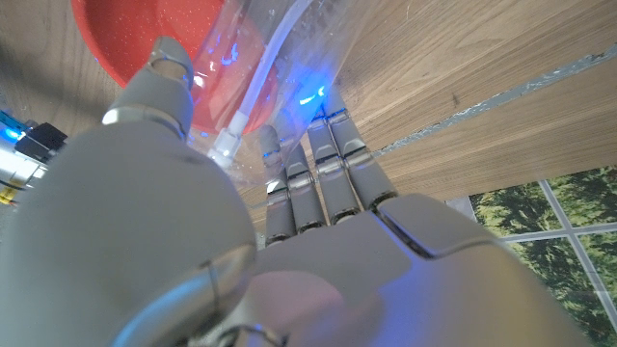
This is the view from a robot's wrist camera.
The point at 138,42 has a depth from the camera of 21.7 cm.
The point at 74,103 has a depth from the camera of 32.4 cm.
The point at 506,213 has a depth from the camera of 41.7 cm.
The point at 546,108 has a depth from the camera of 26.2 cm.
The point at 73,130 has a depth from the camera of 38.3 cm.
